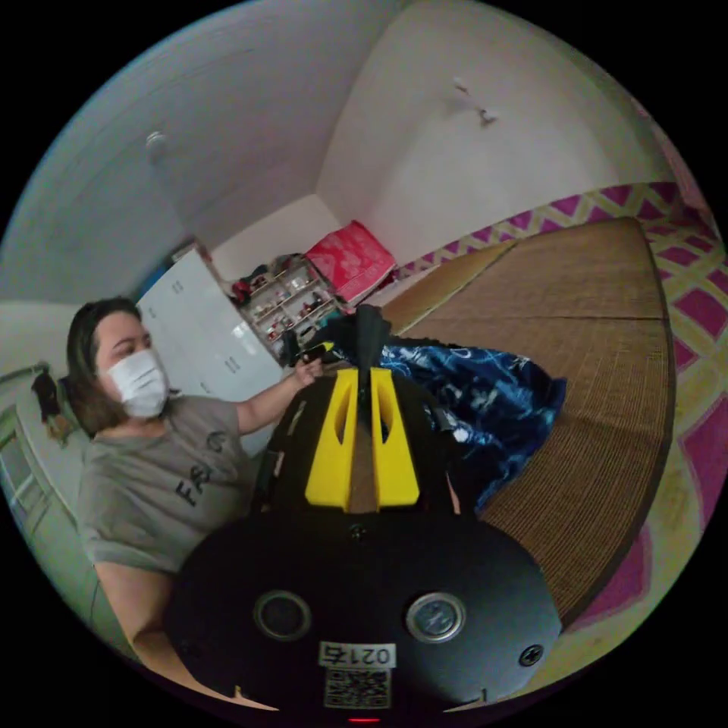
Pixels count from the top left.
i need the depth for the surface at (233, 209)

2.59 meters

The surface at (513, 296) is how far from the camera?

0.74 meters

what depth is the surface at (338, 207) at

3.37 meters

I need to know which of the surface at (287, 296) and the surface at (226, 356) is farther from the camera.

The surface at (287, 296)

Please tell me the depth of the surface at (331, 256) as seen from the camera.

3.29 meters

